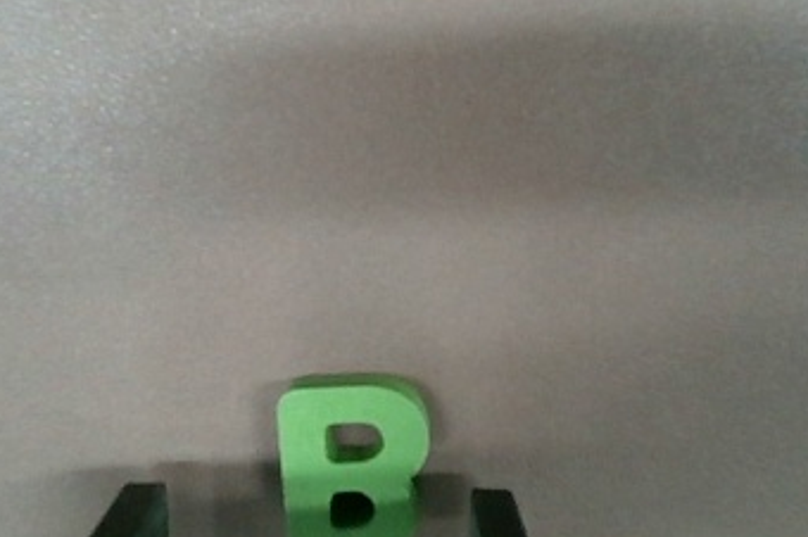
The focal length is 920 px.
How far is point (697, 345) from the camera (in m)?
0.16
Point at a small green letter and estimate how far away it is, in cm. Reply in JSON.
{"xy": [352, 433], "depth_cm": 16.0}
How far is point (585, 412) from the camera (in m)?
0.16
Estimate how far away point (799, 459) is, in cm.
16.0
